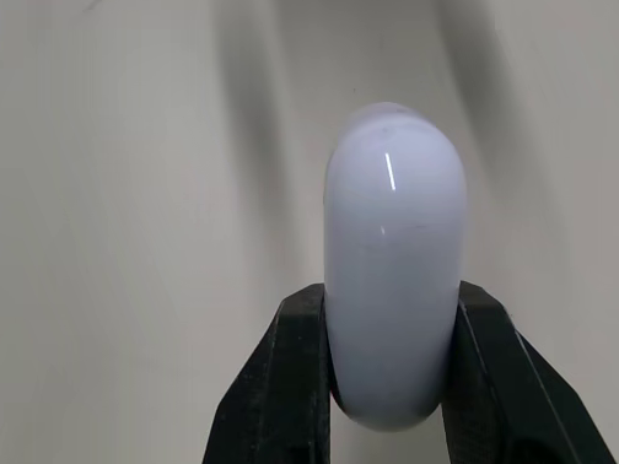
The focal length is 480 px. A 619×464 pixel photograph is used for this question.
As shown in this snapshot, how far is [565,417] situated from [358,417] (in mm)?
30

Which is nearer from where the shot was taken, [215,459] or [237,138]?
[215,459]

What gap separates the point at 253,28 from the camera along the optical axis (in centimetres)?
19.2

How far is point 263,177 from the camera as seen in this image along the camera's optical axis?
0.566 feet

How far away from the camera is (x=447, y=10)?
7.51 inches

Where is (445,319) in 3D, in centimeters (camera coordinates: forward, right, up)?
(7.0, 2.0, -1.3)

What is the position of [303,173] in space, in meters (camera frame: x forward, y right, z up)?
(0.172, -0.002, 0.021)

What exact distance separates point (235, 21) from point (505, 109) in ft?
0.361

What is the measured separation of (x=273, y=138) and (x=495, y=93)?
8.5cm

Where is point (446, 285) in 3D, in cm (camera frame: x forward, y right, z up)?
(6.9, 2.0, -0.8)

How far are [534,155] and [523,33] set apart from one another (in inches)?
2.08

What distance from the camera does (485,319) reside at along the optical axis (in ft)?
0.227

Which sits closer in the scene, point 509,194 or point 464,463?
point 464,463

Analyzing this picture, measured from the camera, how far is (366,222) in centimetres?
6.6

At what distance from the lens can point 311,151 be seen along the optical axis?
175 millimetres

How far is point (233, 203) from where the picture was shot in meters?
0.170

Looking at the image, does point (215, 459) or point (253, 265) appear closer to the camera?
point (215, 459)

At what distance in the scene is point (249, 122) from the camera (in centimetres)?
17.9

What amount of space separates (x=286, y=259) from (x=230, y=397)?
99mm

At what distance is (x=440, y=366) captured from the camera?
0.235 feet

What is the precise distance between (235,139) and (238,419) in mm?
130
